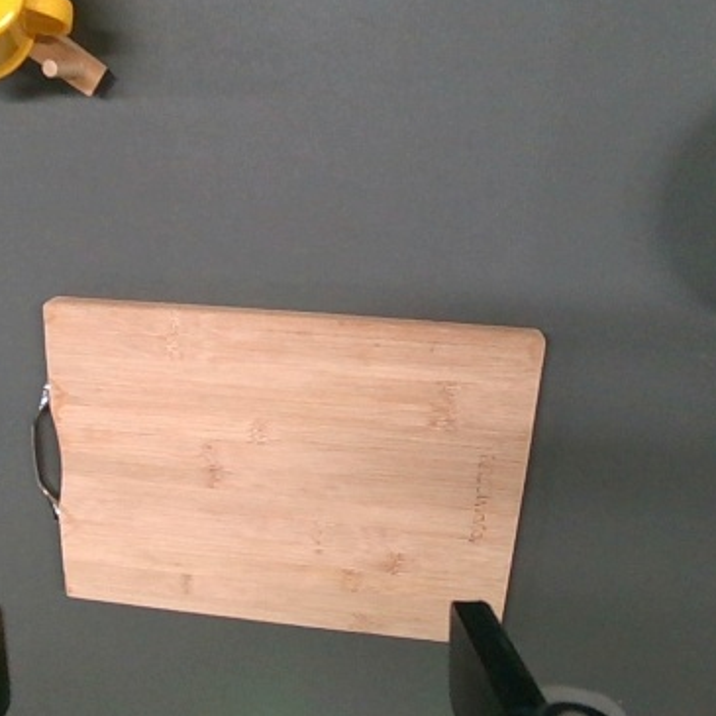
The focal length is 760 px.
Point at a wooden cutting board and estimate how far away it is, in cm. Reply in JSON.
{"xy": [293, 463], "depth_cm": 52.6}
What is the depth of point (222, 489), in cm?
54.2
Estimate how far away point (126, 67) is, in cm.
46.9
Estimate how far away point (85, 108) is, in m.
0.481
